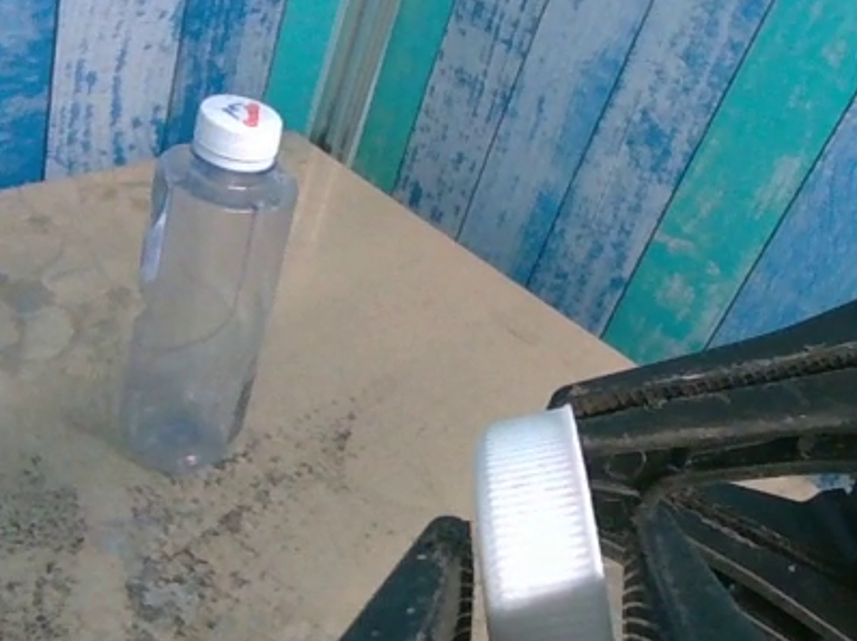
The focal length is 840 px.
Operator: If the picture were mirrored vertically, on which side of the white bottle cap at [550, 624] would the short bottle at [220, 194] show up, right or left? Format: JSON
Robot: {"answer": "left"}
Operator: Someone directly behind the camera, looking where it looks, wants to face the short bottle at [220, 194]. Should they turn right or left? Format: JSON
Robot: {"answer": "left"}
